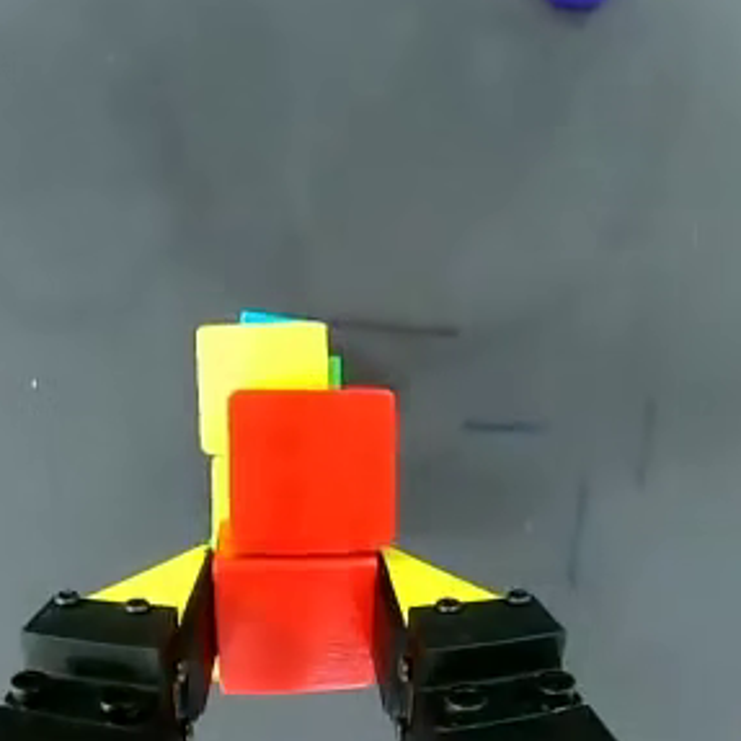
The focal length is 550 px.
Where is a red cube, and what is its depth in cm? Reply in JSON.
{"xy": [311, 453], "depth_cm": 9.6}
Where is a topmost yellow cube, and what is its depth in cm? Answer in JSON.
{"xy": [236, 355], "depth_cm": 12.6}
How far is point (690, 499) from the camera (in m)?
0.214
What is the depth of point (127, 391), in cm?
21.1
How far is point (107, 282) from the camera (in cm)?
21.3
